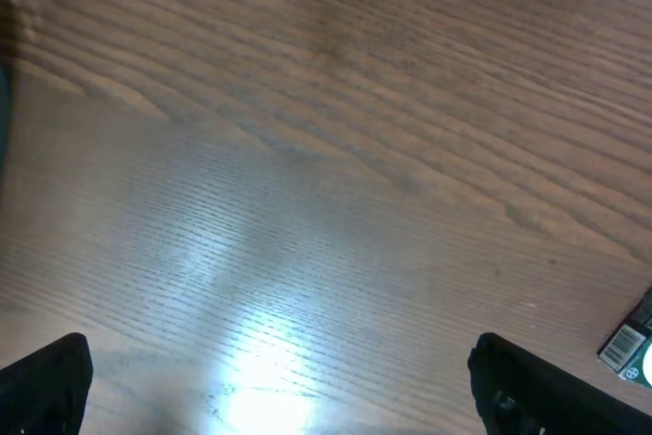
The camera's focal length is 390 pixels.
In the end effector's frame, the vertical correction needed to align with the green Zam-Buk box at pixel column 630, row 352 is 13.5cm down.
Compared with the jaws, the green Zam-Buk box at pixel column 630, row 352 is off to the right.
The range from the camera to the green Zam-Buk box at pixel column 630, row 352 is 27.6cm.
